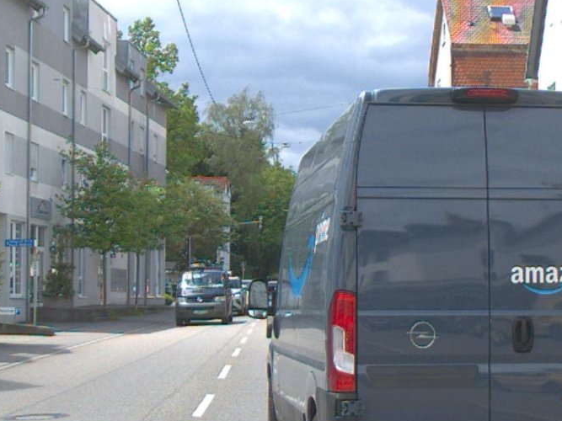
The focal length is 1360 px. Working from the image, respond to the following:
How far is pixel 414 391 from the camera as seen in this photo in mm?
8173

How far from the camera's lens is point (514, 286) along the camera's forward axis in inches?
321

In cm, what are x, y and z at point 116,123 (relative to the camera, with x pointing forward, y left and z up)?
(6479, 772, 391)

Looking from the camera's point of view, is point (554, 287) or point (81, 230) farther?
point (81, 230)

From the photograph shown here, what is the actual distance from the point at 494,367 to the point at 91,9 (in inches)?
2108

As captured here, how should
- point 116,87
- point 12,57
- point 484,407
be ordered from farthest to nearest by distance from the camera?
point 116,87 → point 12,57 → point 484,407

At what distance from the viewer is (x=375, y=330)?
810 centimetres

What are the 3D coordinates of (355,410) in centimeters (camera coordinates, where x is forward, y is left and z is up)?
(793, -44, -112)

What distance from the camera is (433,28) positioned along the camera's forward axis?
2495 inches

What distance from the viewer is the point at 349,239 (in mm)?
8199

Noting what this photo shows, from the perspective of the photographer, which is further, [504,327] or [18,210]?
[18,210]

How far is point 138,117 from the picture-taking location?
230 ft

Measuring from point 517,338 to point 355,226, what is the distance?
1.19 metres

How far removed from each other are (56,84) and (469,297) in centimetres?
4766

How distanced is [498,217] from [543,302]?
565 mm

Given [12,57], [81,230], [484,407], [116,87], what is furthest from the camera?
[116,87]

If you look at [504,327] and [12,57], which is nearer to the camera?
[504,327]

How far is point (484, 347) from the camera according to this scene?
8.15m

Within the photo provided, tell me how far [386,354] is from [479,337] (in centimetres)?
58

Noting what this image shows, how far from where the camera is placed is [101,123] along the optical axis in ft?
203

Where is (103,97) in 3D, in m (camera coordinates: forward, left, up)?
(62.21, 8.02, 4.88)

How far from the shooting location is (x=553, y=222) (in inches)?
325

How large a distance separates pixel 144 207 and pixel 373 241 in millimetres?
45154
